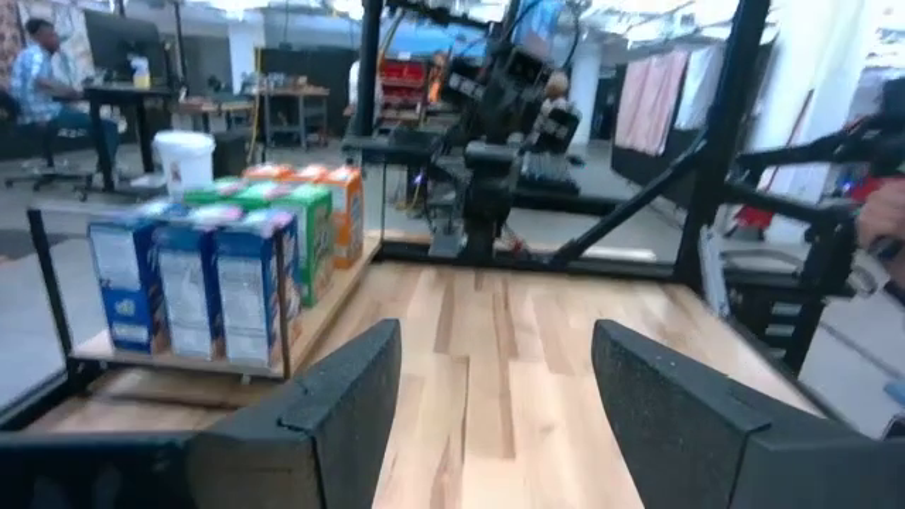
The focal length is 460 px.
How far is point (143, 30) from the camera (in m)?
3.738
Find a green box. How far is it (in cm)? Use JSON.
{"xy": [306, 202], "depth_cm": 48.0}
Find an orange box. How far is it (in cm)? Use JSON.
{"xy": [344, 178], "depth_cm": 59.1}
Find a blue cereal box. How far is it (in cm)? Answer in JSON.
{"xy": [120, 235], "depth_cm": 36.5}
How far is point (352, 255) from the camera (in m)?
0.635
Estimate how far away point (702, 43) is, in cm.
413.5
